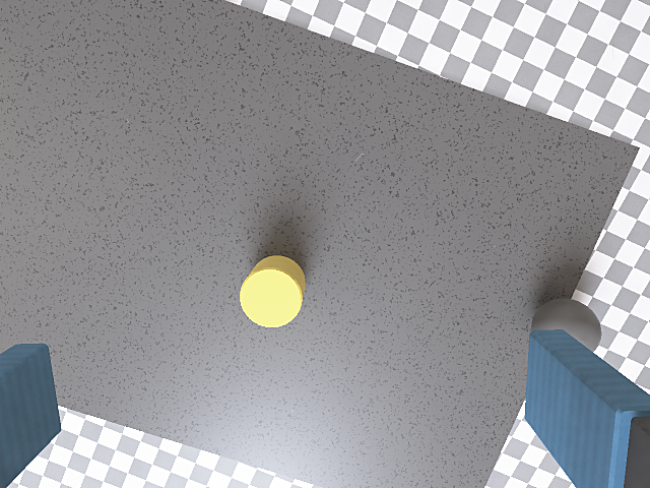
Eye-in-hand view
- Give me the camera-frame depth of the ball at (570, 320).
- Around 9.4 in.
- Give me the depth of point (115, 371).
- Around 11.1 in.
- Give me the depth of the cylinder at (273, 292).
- Around 9.4 in.
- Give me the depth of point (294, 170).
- Around 10.1 in.
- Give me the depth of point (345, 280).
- Around 10.6 in.
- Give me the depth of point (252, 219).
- Around 10.3 in.
